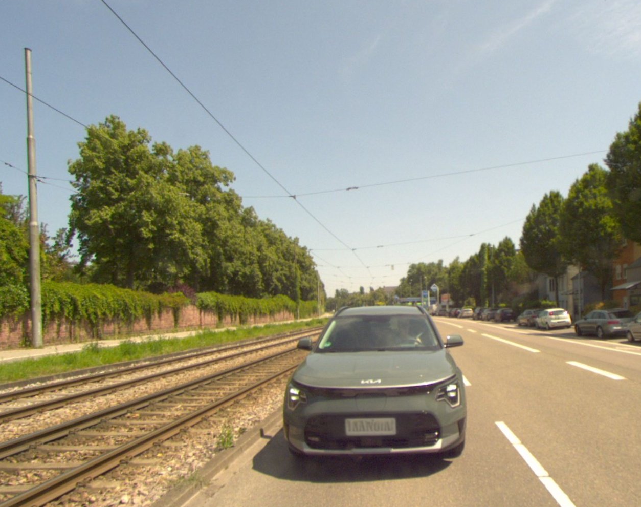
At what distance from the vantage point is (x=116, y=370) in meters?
14.3

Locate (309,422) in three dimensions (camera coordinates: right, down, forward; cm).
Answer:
(-7, 148, 400)

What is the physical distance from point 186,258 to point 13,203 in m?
10.6

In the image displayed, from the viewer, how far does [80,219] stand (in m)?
42.9

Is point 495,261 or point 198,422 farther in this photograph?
point 495,261

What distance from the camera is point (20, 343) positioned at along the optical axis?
66.0 ft

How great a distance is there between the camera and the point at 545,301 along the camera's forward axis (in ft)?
150

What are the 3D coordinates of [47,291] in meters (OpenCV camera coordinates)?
(-10.95, 1.76, 21.72)

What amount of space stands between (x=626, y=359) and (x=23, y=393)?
15.5 meters

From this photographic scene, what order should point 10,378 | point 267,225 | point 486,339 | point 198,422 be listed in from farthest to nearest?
1. point 267,225
2. point 486,339
3. point 10,378
4. point 198,422

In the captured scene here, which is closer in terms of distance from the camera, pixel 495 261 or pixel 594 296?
pixel 594 296

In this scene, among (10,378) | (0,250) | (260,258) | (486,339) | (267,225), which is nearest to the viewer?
(10,378)

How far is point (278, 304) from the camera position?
60668 millimetres

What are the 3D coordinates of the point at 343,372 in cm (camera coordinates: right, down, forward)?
(27, 123, 470)

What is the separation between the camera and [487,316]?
5334 cm

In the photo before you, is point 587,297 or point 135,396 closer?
point 135,396

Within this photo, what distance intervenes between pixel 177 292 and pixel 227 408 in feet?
95.6

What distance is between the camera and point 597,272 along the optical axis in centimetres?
3379

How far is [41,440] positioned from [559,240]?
3628 cm

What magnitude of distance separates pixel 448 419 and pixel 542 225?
44.5 metres

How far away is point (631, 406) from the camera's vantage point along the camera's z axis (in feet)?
20.7

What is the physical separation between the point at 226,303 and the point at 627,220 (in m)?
31.1

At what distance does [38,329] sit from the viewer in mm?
20134
